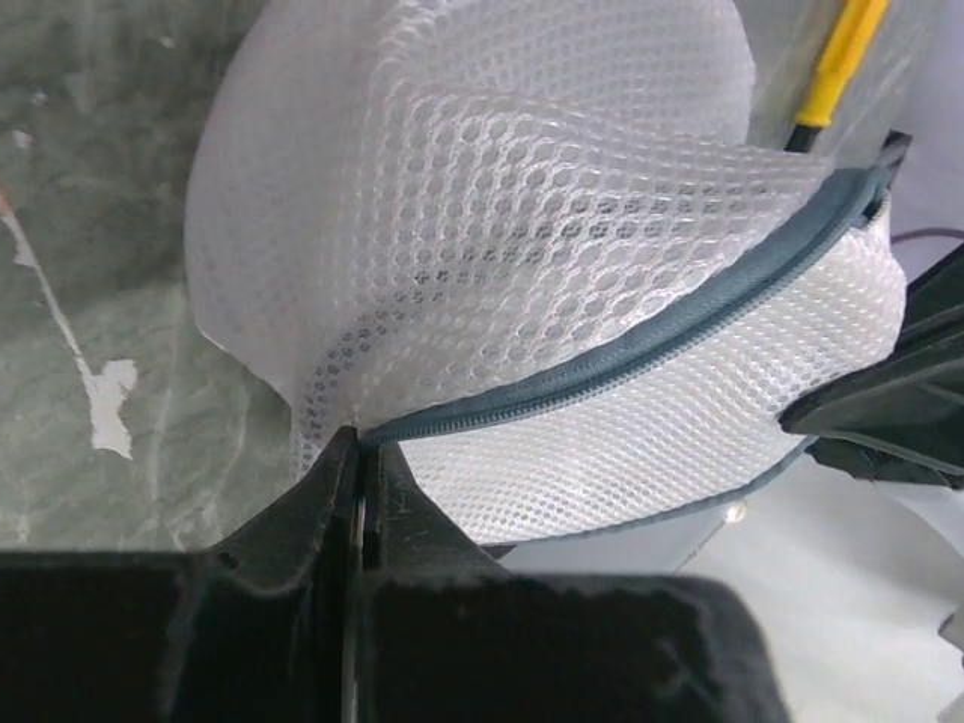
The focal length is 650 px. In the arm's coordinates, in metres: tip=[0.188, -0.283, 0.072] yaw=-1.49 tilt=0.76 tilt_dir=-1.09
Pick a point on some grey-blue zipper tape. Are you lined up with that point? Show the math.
Grey-blue zipper tape: pixel (799, 241)
Spot straight below the gripper: (232, 330)
Gap right in the picture ~ 0.054 m
Gap up in the picture ~ 0.054 m
Picture right, in the arm's axes = (cos(yaw), sin(yaw)) = (cos(-1.49), sin(-1.49)) = (0.081, -0.997)
Picture up, in the arm's axes = (-sin(yaw), cos(yaw)) = (0.997, 0.081)
Move = gap right * picture right + gap up * picture up = 0.054 * (0.081, -0.997) + 0.054 * (0.997, 0.081) = (0.058, -0.049) m
Goal = tip + move = (0.188, -0.283) + (0.058, -0.049) = (0.246, -0.332) m
Distance to move = sqrt(0.058**2 + (-0.049)**2) = 0.076 m
Lined up (within 0.02 m)? 0.076 >= 0.02, so no
